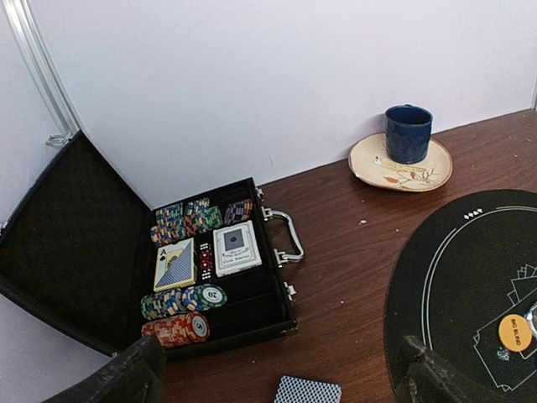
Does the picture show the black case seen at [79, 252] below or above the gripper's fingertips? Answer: above
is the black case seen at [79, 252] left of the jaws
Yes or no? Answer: yes
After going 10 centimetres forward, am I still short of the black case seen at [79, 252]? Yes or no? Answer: yes
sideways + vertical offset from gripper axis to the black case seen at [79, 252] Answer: left by 25.0 centimetres, down by 8.3 centimetres
